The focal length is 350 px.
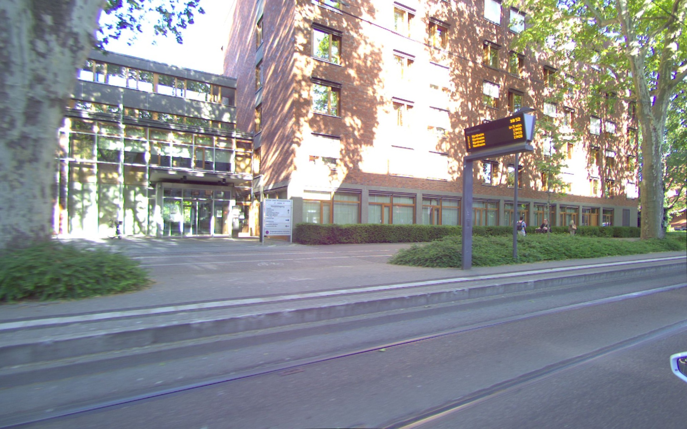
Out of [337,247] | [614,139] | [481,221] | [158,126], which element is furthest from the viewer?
[614,139]

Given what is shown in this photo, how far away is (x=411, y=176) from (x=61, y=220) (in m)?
21.8

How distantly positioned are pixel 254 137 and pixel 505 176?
20.3 m

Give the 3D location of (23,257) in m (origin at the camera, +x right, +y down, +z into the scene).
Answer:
(-4.63, 0.55, 5.05)

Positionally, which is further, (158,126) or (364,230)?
(158,126)

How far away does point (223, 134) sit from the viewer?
2531 cm

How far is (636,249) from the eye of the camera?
15331 millimetres

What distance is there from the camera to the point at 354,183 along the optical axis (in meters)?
21.7

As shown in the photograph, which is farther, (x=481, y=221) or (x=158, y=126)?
(x=481, y=221)

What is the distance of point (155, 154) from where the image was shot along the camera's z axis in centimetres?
2783

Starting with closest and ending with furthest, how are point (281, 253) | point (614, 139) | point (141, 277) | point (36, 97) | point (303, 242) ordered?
point (36, 97), point (141, 277), point (281, 253), point (303, 242), point (614, 139)

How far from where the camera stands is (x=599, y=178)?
1479 inches

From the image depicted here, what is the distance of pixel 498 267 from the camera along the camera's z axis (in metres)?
8.84

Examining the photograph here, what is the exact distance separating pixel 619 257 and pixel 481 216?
55.7 ft

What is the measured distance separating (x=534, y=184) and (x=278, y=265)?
28.1 m

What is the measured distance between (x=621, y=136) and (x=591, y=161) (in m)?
7.56

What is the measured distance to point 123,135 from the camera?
22199mm

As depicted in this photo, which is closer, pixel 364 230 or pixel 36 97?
pixel 36 97

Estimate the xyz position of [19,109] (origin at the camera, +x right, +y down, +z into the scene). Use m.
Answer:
(-4.62, -1.47, 4.98)

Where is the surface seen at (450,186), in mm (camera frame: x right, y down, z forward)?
(7694, -2186, 25940)

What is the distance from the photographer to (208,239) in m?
18.7

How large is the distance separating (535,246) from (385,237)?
9554mm

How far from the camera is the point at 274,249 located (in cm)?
1491
